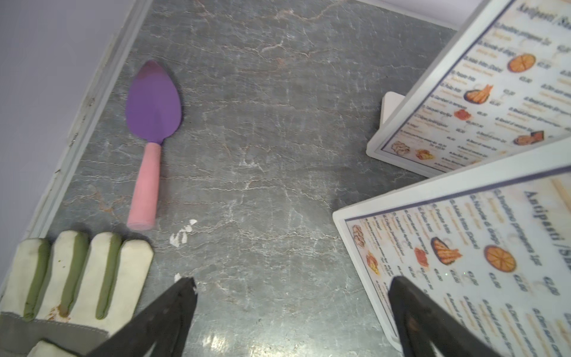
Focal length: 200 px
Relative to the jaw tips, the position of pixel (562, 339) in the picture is lower.
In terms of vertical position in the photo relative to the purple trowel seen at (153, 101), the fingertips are further down.
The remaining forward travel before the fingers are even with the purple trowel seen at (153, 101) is 22.7 cm.
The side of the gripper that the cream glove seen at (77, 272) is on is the left.
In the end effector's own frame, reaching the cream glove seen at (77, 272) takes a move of 24.1 cm left, 10.7 cm down and 9.5 cm forward.
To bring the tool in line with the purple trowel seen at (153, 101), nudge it left.
